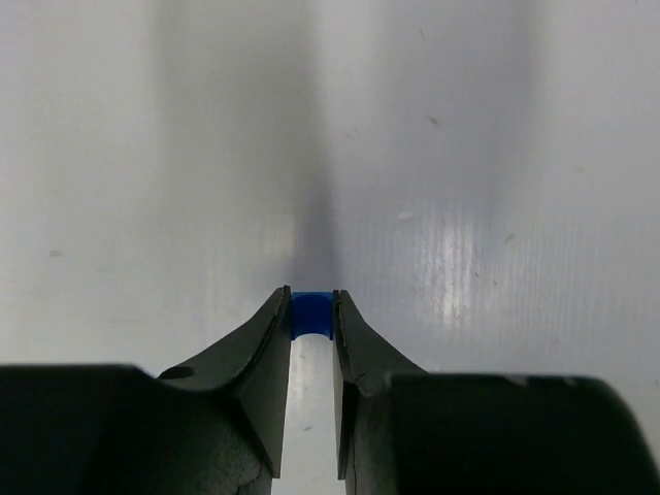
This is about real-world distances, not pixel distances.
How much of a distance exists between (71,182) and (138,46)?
6.5cm

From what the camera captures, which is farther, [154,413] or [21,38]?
[21,38]

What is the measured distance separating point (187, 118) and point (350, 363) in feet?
0.433

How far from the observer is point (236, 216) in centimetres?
17.3

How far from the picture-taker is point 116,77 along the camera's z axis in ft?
0.547

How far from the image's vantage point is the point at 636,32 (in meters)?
0.151

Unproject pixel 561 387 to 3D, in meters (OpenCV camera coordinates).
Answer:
(0.020, 0.012, 0.035)

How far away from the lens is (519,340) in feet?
0.568

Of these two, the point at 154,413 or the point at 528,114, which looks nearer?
the point at 154,413

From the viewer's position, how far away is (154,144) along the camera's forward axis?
0.558ft

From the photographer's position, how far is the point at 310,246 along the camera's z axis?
173 mm

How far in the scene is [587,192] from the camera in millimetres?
162

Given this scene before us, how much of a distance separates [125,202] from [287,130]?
7.8 cm

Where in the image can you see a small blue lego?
(310, 317)

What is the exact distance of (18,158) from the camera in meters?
0.175

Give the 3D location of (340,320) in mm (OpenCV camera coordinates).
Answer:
(3, 19, 111)

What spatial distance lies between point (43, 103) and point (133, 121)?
4.0cm

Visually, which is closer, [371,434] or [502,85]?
[371,434]
